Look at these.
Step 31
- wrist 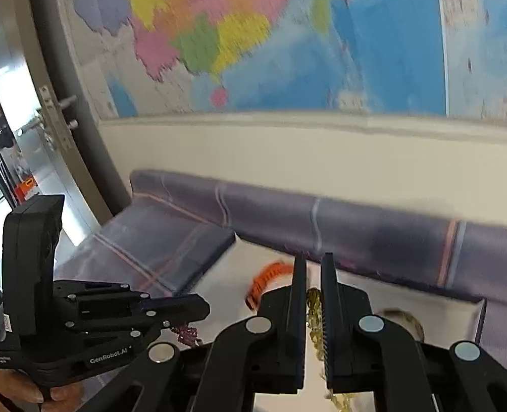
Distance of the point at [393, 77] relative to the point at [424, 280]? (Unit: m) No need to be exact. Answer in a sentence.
The distance is about 0.22 metres.
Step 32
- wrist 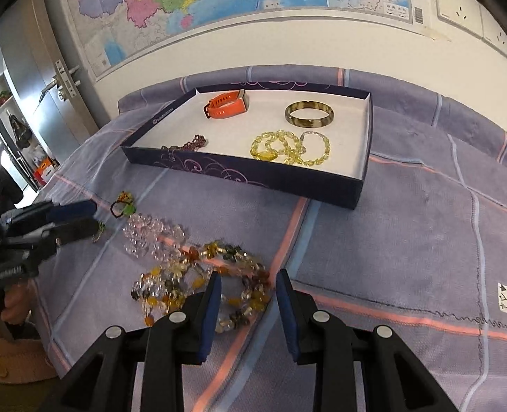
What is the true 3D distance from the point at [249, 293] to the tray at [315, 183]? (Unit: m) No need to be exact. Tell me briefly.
0.09 metres or so.
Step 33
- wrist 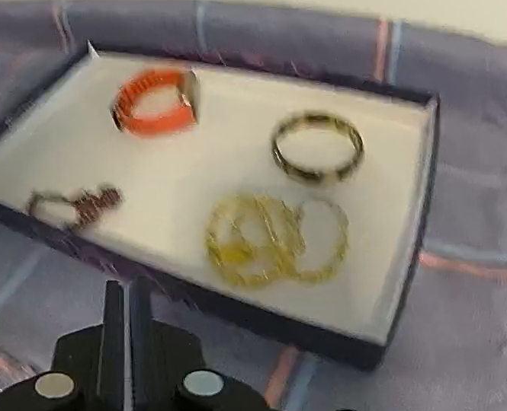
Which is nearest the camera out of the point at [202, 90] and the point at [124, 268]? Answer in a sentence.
The nearer one is the point at [124, 268].
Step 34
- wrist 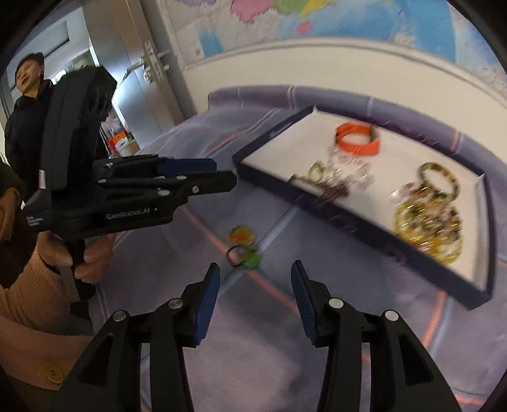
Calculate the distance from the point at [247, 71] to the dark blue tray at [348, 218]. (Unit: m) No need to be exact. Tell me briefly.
Straight line: 0.46 metres.
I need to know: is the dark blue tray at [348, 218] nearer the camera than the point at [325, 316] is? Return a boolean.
False
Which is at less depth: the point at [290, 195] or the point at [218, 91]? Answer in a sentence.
The closer one is the point at [290, 195].
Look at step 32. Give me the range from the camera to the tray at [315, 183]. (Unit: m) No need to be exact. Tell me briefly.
0.15 metres, roughly.
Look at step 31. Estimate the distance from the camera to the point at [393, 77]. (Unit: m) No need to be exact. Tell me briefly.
Approximately 0.23 metres.
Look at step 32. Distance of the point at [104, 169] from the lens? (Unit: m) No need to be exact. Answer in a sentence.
The camera is 0.28 metres from the point at [104, 169].
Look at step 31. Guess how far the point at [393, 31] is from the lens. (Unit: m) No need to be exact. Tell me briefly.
Depth: 0.21 metres.
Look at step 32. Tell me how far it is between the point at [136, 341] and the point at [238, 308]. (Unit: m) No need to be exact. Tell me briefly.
Estimated: 0.07 metres.
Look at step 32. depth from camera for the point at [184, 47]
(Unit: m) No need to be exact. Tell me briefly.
Maybe 0.36 metres.
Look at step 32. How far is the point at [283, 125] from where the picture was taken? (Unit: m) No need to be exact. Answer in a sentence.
Its depth is about 0.24 metres.
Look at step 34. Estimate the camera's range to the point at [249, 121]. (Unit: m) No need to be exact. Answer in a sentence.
The depth is 0.33 metres.
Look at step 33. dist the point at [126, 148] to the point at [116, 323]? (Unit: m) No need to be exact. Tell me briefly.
Roughly 0.24 metres.
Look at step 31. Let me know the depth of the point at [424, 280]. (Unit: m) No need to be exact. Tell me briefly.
0.30 metres or so.
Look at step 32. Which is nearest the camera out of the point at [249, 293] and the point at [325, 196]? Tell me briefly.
Looks like the point at [249, 293].
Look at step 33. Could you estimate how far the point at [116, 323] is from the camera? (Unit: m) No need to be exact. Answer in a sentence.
I'd estimate 0.10 metres.
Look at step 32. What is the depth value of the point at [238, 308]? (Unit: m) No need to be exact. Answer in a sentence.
The depth is 0.12 metres.
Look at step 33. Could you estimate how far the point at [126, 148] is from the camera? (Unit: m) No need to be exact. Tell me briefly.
Looks like 0.32 metres.
